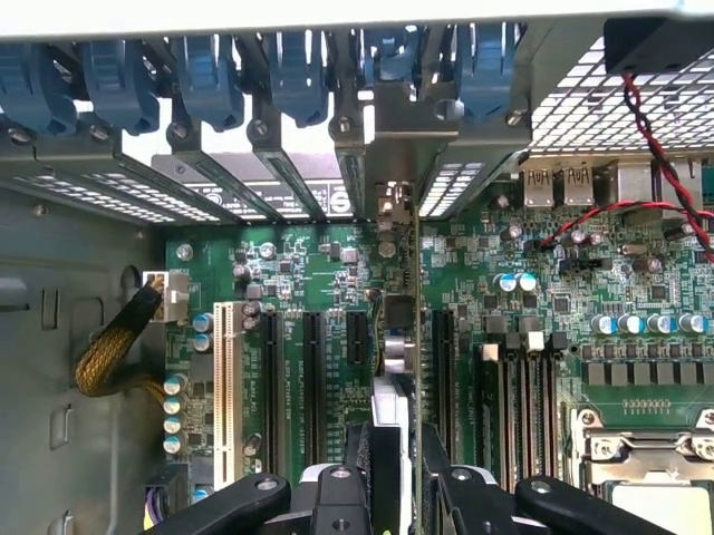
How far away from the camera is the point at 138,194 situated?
0.150 meters

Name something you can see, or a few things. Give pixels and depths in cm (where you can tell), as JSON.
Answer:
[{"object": "green motherboard", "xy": [301, 251], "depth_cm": 21.7}, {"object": "thin black-and-green gpu", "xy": [415, 334]}]

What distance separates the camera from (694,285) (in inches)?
8.15

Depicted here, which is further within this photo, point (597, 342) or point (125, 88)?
point (597, 342)

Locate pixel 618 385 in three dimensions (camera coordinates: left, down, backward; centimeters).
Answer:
(-12.2, 5.2, -20.2)

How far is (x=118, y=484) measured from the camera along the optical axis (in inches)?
7.43

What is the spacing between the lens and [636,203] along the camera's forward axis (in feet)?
0.542

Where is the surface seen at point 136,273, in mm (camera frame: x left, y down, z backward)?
(104, 0, -207)

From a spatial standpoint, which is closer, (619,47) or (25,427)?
(619,47)

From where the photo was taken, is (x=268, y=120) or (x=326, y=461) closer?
(x=268, y=120)

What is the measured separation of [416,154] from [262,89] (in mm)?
42

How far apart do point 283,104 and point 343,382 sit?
0.485 feet

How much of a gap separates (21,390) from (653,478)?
0.842ft

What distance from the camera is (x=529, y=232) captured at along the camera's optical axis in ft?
0.692

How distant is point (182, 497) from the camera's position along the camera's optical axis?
205 mm

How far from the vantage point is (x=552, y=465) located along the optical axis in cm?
20.4

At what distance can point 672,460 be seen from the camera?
0.199 meters

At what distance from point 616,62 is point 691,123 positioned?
9.0 cm
